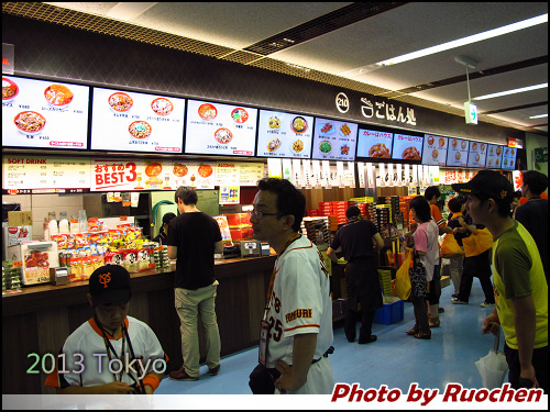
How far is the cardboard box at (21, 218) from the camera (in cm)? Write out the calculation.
Edge pixels: (7, 219), (32, 218)
Physical size ~ 24.6 cm
Size in the image = sqrt((32 - 7)**2 + (219 - 218)**2) = 25 px
Focal length ~ 430 px
Distance from the camera = focal length * physical size / size in the image = 430 * 24.6 / 25 = 423.1 cm
